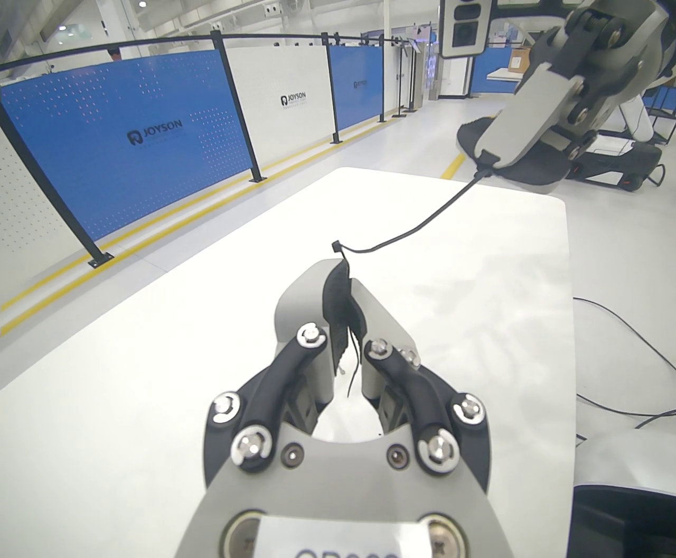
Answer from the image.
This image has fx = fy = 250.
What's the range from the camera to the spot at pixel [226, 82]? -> 188.0 cm, roughly.
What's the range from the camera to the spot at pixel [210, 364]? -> 30.1 cm, roughly.
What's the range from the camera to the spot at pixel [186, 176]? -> 188.7 cm, roughly.
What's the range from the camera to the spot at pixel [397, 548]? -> 4.4 cm, roughly.
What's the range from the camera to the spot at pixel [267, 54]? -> 210.3 cm, roughly.
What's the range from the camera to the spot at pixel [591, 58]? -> 13.2 cm, roughly.
